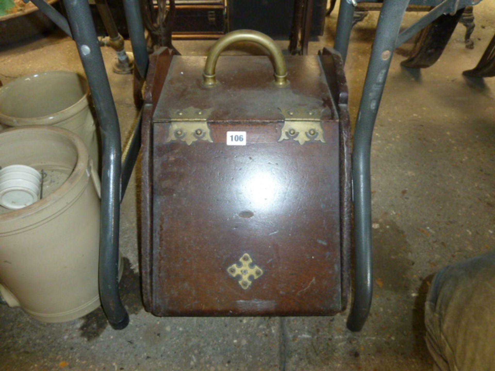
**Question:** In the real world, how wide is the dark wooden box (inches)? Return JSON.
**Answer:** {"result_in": 12.8}

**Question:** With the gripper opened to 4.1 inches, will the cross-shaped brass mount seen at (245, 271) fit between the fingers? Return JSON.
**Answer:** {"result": true}

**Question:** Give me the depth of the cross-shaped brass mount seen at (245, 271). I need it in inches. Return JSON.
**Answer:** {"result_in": 34.9}

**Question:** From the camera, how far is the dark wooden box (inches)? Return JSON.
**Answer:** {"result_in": 34.5}

